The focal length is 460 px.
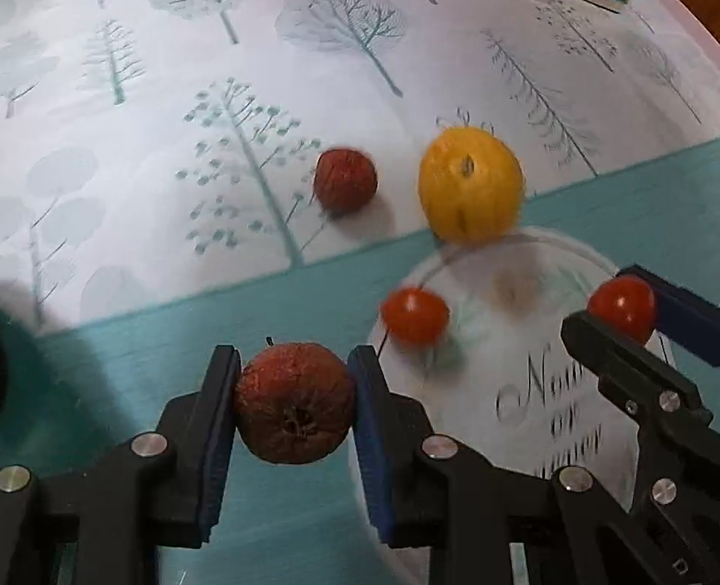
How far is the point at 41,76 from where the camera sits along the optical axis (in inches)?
8.74

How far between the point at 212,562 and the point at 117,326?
0.367ft

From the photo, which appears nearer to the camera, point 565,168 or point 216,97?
point 216,97

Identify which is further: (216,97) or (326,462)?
(216,97)

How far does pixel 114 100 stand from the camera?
0.23m

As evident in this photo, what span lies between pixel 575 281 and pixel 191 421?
0.719 ft

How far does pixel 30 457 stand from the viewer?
0.483ft

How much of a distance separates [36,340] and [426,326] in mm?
175

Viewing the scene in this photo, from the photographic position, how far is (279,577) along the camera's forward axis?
0.16 metres

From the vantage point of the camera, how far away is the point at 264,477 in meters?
0.17

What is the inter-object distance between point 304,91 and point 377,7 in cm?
11.4

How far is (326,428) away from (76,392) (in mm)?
133

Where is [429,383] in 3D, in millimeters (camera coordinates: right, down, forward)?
(32, 41, 202)

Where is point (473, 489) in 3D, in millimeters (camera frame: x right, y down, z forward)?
(20, 33, 70)

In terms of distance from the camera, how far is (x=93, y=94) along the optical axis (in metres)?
0.22

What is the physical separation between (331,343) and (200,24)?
0.23 m

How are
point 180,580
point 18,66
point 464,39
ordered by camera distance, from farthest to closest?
point 464,39
point 18,66
point 180,580

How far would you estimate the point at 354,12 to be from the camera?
0.940 feet

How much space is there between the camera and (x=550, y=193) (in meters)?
0.26

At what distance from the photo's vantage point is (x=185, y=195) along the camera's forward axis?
0.21 m

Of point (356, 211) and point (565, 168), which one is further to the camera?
point (565, 168)

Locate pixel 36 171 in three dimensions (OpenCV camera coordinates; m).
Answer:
(-0.177, -0.064, 0.200)

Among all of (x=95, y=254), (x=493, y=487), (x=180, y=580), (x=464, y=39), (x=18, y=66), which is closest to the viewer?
(x=493, y=487)
